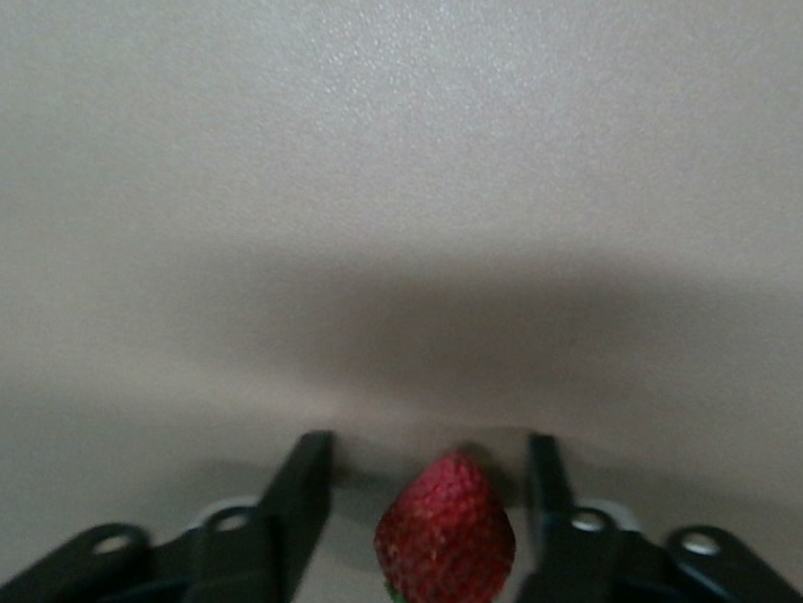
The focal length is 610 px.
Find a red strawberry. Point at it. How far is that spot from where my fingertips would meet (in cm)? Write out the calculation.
Where the fingertips would meet: pixel (426, 467), depth ≈ 16.4 cm
Red strawberry: pixel (444, 536), depth ≈ 13.0 cm
Forward = object depth - fingertip depth = 13.0 - 16.4 = -3.4 cm
Right of the fingertips ≈ 0.6 cm
Down from the fingertips ≈ 0.2 cm
Distance = √(forward² + right² + down²) = √((-3.4)² + 0.6² + 0.2²) = 3.5 cm
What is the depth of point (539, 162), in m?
0.146
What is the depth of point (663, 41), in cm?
14.2
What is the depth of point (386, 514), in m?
0.139
